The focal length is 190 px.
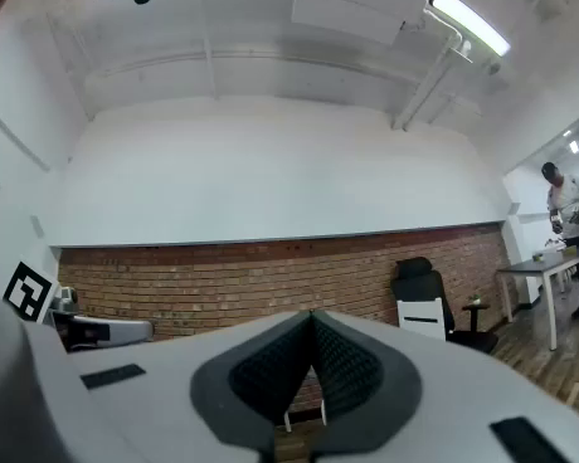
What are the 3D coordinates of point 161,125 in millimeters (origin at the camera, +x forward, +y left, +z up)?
(1617, 1325, 1044)

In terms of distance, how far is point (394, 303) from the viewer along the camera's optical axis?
1.431 m

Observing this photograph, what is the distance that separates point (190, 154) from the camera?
1539 millimetres

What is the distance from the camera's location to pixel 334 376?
0.279ft

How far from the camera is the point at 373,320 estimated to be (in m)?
1.380

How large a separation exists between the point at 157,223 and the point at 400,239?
209.4 centimetres

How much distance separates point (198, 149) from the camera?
1.561 meters

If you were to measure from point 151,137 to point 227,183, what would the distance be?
1.002 meters

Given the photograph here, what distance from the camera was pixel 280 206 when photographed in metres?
1.468

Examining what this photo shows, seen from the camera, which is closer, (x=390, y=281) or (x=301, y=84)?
(x=390, y=281)

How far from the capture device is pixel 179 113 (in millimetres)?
1677

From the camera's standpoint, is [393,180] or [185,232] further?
[393,180]

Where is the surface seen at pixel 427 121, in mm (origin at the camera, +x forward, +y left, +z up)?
(2061, -1958, 1604)

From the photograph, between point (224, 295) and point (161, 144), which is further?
point (161, 144)

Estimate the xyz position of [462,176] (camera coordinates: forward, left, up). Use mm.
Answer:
(1819, -2240, 706)

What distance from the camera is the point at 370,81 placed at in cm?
165.2

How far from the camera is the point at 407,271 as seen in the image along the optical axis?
139.5cm

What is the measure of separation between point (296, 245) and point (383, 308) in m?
0.903

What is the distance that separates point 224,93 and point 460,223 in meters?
2.965

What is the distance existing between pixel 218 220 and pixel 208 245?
9.24 inches

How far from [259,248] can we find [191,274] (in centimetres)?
56.0
